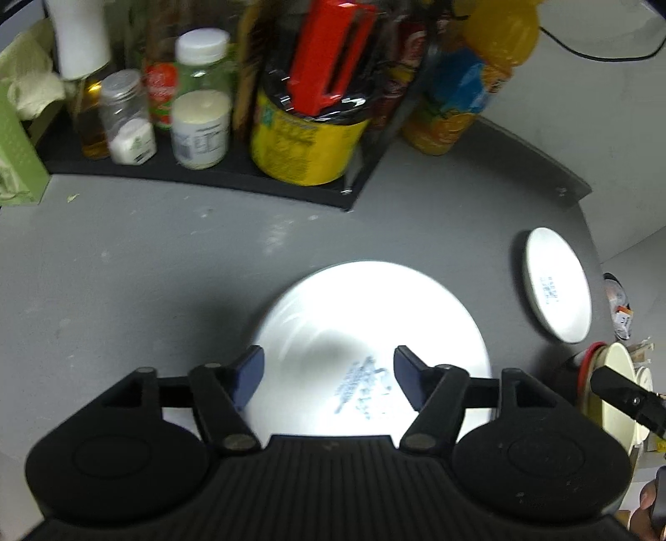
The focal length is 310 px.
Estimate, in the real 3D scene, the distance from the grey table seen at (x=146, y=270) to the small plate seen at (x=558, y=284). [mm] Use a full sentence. The segment joining the grey table seen at (x=146, y=270) and the small plate seen at (x=558, y=284) has a length of 515 millimeters.
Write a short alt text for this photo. A black gripper reaches over a white plate on a grey counter, with bottles and jars on a dark shelf behind.
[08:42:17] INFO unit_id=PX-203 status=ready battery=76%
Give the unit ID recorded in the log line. The unit ID is PX-203.
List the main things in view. Two white plates, bottles, jars, a shelf, stacked dishes, a gripper
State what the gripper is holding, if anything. Nothing visible
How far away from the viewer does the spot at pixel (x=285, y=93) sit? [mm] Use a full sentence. In camera coordinates, the spot at pixel (x=285, y=93) has a depth of 196 millimeters.
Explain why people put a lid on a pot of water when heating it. A lid traps heat and steam, so the water boils sooner.
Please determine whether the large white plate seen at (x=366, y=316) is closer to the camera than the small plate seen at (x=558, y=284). Yep
